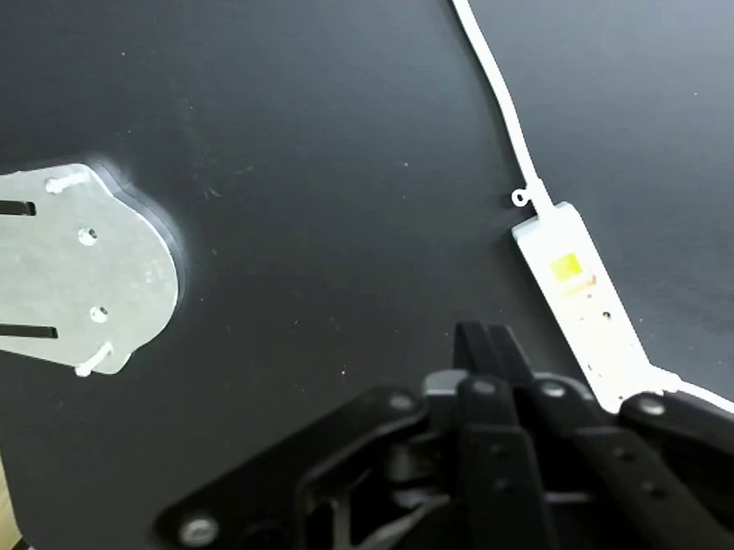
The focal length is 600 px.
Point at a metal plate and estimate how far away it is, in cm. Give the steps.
Location: (38, 262)
Edge pixels: (4, 175), (28, 356)
Size in the image = √((28 - 4)² + (356 - 175)²) = 183 px
True size ≈ 16.8 cm
Depth = focal length × true size / size in the image = 600 × 16.8 / 183 = 55.1 cm
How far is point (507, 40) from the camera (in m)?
0.443
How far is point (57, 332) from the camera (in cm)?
54.5
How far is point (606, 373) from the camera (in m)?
0.495
